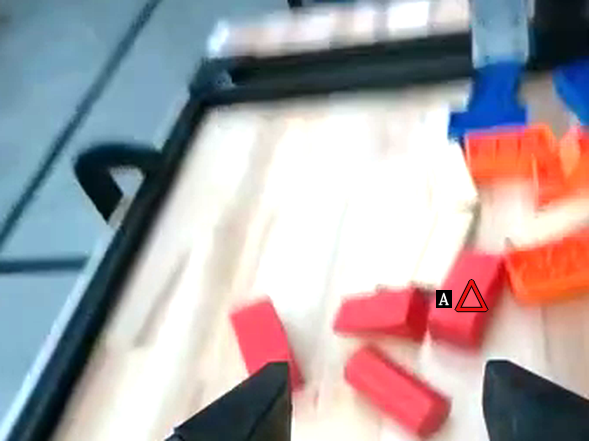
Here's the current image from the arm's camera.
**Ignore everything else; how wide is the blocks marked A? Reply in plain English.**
A gripper closing on the blocks marked A needs an opening of about 1.4 inches.

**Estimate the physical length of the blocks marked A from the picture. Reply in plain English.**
The maximum extent of the blocks marked A is roughly 2.6 inches.

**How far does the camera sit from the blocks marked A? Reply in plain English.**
From the lens, the blocks marked A is about 14.0 inches away.

